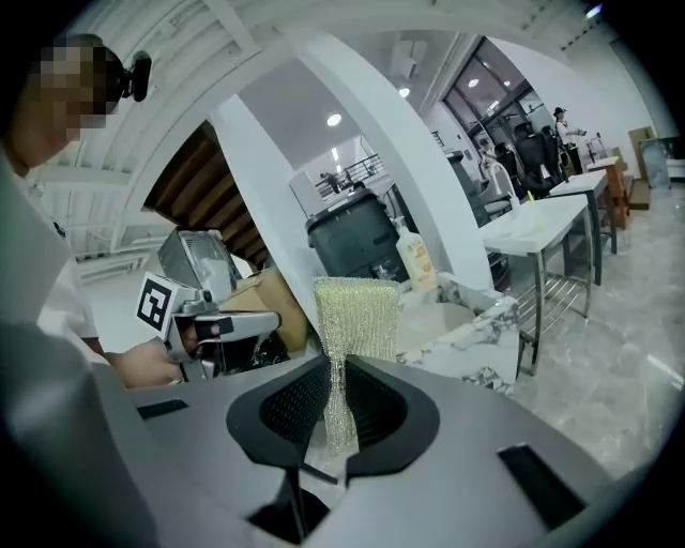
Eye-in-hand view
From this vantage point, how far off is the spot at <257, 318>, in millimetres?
186 millimetres.

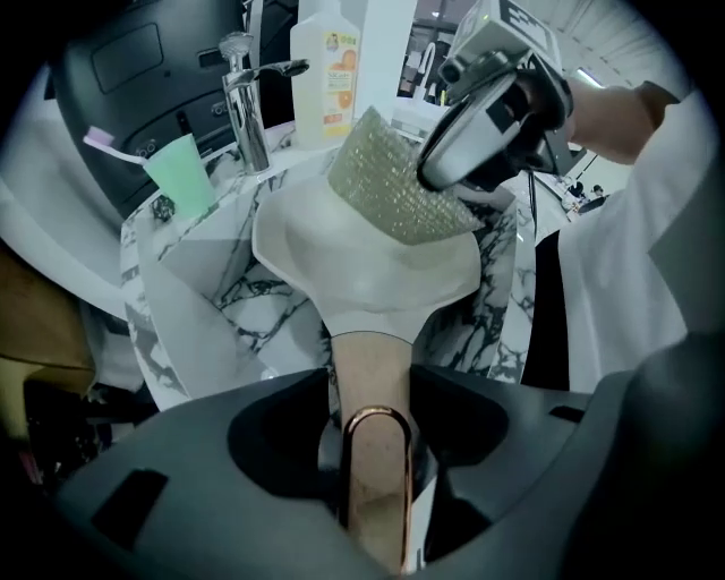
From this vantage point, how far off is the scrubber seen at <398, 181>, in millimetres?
109 millimetres.

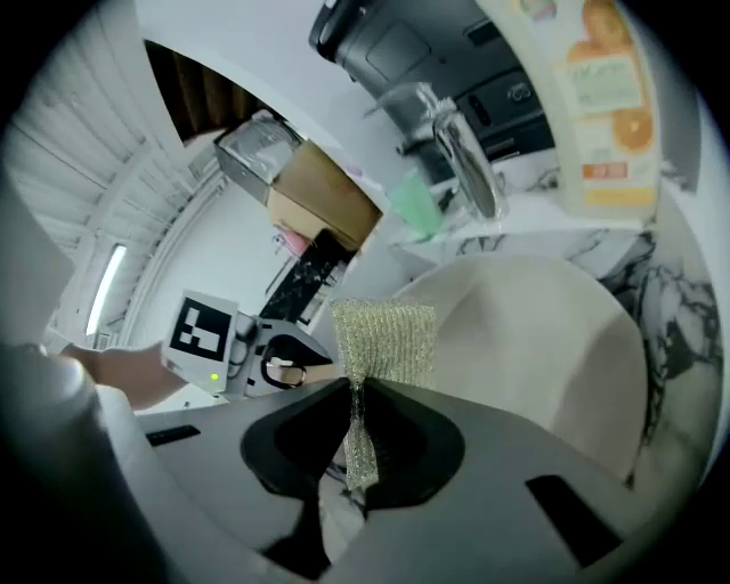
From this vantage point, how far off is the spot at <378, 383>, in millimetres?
95 millimetres.

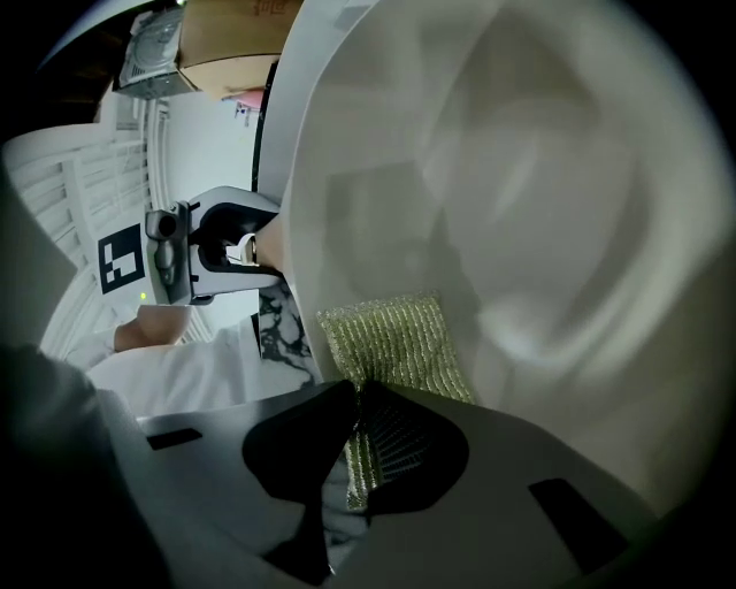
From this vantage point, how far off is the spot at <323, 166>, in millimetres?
110 millimetres.

